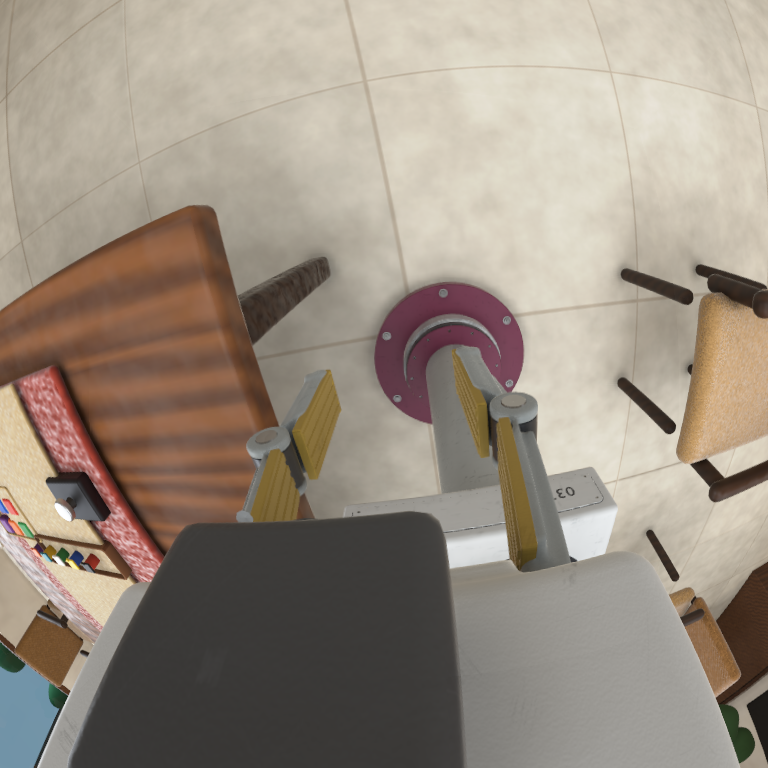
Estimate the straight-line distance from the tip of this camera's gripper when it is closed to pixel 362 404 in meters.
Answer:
1.125

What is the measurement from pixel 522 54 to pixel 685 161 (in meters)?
0.673

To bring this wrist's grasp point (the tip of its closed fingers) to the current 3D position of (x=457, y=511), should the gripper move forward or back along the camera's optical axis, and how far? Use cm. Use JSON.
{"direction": "forward", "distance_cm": 21.6}

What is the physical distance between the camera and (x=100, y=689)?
0.018 metres

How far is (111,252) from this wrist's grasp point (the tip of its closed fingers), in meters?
0.396

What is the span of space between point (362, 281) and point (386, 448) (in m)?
0.608

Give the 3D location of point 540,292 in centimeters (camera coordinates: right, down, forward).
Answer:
(49.6, -29.0, 109.8)

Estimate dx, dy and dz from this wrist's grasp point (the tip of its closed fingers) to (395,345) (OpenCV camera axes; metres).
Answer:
(0.031, -0.124, 0.977)

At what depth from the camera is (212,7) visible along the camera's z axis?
700mm

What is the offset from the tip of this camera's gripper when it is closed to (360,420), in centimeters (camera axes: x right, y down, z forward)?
(-8.7, 12.3, 114.8)

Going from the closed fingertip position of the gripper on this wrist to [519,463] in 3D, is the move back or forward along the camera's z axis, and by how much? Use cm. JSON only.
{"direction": "back", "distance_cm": 7.7}

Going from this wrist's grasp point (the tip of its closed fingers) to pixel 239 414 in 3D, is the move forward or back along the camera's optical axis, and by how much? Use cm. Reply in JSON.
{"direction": "forward", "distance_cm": 24.8}

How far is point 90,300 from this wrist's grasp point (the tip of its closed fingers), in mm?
434

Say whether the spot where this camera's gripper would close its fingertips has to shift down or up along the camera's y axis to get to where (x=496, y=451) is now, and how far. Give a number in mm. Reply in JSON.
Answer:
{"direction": "down", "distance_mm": 18}

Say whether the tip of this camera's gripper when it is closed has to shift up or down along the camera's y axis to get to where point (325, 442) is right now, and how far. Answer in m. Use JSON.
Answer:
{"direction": "down", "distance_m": 0.019}

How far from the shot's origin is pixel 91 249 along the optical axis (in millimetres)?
1071

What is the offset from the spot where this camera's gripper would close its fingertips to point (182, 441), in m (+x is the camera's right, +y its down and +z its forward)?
(-0.270, 0.070, 0.271)

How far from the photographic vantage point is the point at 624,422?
4.207 ft

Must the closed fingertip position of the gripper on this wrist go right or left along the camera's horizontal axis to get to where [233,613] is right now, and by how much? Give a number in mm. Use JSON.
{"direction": "left", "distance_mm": 18}

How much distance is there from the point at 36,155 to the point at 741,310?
2.451 m
